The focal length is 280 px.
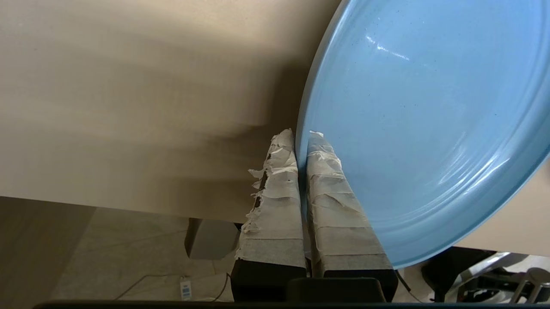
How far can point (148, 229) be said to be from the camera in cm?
123.0

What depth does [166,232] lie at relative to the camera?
1.260 m

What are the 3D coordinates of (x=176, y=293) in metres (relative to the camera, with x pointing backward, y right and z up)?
(-1.444, -0.512, -0.703)

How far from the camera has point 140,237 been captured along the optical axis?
48.94 inches

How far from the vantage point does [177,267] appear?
137.2 cm

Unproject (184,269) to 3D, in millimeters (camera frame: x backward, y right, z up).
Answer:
(-1388, -453, -556)

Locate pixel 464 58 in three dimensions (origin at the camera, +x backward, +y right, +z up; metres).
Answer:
(-0.154, 0.106, 0.056)

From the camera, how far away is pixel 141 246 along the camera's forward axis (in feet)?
4.153

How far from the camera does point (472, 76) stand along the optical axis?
0.162 metres

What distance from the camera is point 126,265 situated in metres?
1.298

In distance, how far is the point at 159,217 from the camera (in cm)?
121.1

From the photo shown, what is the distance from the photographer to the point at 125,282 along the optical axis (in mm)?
1344
